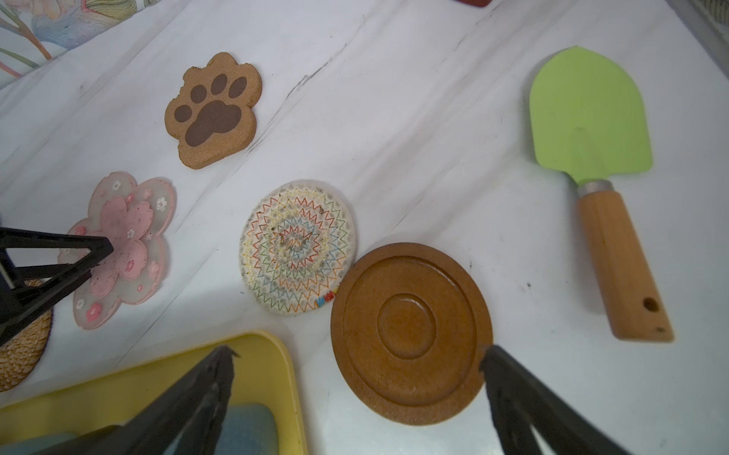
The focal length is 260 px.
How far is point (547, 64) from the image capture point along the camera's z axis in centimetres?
19.2

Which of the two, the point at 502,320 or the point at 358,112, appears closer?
the point at 502,320

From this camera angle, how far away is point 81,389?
23.3 centimetres

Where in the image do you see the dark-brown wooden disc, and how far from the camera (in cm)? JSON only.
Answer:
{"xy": [410, 331], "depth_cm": 18.1}

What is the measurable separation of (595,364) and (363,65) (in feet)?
0.899

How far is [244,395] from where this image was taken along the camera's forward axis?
20.0 cm

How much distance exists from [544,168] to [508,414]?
0.547ft

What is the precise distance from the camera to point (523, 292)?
17.4 cm

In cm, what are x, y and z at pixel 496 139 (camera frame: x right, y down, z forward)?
(11.1, -5.5, 20.0)

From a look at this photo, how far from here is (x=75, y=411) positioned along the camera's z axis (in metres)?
0.231

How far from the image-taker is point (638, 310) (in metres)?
0.129

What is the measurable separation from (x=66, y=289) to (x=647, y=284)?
0.440m

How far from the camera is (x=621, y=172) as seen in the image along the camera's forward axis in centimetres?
17.0

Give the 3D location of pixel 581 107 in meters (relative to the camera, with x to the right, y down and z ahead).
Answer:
(0.165, -0.073, 0.185)

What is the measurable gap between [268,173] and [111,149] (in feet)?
0.723

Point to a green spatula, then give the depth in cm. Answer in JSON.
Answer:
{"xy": [587, 114], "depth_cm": 18.3}

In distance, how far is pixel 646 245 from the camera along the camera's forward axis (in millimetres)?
162

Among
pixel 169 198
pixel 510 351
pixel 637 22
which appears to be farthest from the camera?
pixel 169 198

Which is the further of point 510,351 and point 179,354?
point 179,354
